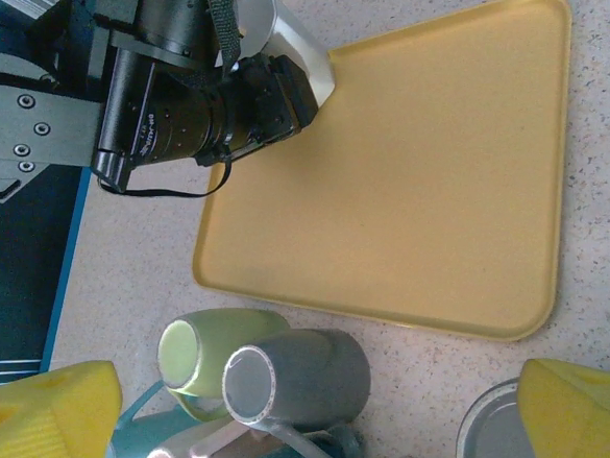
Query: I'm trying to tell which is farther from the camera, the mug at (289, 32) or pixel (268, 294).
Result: My answer is pixel (268, 294).
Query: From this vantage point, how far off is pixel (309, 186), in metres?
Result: 0.418 m from the camera.
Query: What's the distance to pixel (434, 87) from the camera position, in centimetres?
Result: Its depth is about 35.4 cm.
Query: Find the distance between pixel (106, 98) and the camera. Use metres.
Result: Approximately 0.200 m.
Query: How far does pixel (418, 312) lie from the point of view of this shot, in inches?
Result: It's about 12.6 in away.
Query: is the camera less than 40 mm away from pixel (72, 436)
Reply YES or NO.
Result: NO
